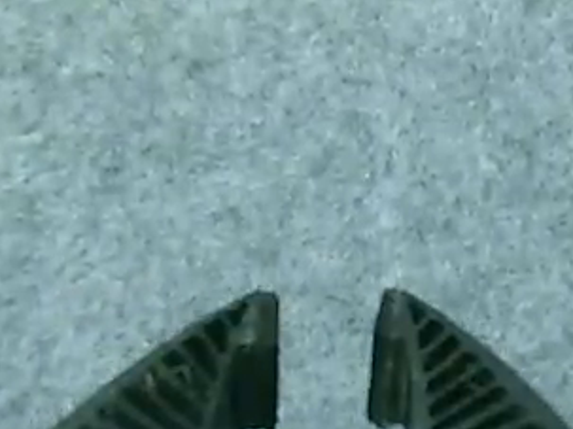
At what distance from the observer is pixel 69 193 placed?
155 millimetres

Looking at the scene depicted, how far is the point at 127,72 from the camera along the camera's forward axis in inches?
6.33

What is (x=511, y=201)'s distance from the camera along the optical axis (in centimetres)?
16.2

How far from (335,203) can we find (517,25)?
0.175 feet

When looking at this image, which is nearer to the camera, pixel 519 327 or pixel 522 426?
pixel 522 426

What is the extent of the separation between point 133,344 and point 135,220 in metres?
0.02

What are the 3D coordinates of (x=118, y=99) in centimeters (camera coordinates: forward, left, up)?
(15.9, 3.1, 2.1)

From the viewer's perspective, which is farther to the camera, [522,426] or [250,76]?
[250,76]

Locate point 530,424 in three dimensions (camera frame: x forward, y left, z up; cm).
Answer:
(9.7, -2.8, -2.4)

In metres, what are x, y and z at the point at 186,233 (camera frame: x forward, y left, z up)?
(0.155, 0.018, -0.003)

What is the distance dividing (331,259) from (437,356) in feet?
0.15

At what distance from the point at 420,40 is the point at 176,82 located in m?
0.05

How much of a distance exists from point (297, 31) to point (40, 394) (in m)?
0.08

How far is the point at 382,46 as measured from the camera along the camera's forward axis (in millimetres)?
166

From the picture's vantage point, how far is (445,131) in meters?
0.16

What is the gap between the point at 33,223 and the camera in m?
0.15

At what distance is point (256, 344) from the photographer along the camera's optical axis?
0.12m

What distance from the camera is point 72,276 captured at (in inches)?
6.00

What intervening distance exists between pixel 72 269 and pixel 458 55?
0.275 feet

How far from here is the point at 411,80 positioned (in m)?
0.17

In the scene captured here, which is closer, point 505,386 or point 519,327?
point 505,386
